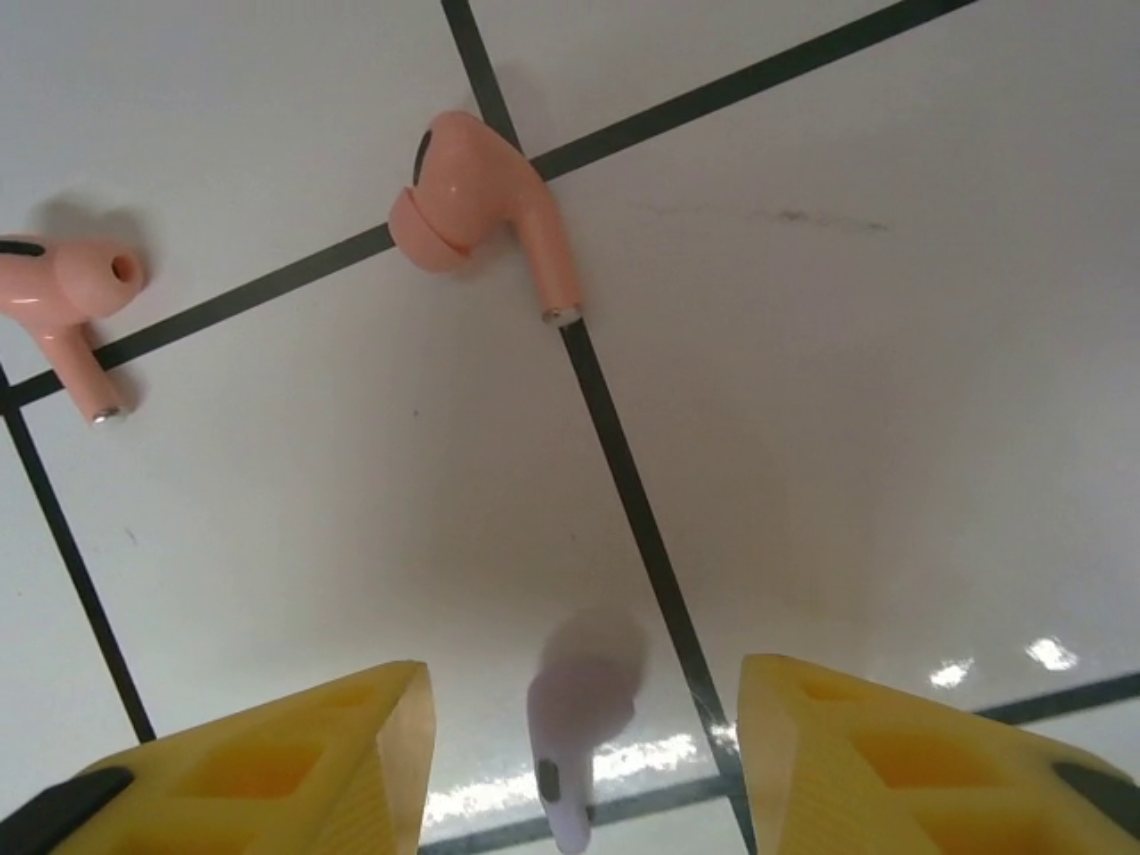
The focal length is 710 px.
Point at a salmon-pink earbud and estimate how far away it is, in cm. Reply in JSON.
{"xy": [57, 284], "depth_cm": 10.7}
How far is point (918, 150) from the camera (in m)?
0.10
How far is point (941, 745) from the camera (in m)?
0.07
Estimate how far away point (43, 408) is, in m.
0.12
